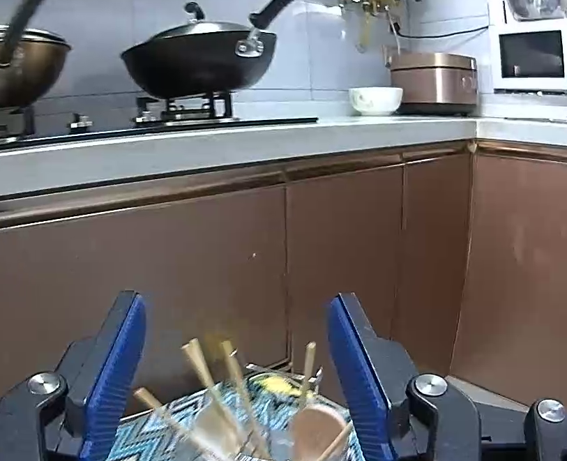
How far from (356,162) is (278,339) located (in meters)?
0.314

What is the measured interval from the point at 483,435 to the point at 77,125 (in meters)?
0.608

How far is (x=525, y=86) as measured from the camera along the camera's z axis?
1.264 metres

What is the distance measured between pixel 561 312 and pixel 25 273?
1048 mm

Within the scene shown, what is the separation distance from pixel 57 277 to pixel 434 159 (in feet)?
2.435

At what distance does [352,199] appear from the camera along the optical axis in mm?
715

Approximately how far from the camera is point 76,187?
43.0 cm

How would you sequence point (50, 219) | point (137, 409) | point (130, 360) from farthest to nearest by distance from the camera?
point (137, 409) → point (50, 219) → point (130, 360)

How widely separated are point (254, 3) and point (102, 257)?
989 millimetres

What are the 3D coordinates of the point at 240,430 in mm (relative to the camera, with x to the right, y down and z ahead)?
(-33, 177, 348)

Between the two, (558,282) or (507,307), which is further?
(507,307)

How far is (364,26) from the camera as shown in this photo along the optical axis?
4.674 feet

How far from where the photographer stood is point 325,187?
667 millimetres

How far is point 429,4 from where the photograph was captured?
146.4 centimetres

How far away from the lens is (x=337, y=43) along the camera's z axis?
54.03 inches

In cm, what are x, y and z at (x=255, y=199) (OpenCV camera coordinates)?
(-3.8, -4.2, 58.7)

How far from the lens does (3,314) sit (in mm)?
401

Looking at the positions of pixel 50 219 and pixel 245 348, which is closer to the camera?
pixel 50 219

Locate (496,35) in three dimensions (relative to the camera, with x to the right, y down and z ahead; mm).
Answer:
(791, -674, 1298)

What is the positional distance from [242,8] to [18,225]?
0.984 m

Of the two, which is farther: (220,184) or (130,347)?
(220,184)

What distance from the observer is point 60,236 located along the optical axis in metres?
0.428

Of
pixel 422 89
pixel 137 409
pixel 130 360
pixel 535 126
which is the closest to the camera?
pixel 130 360
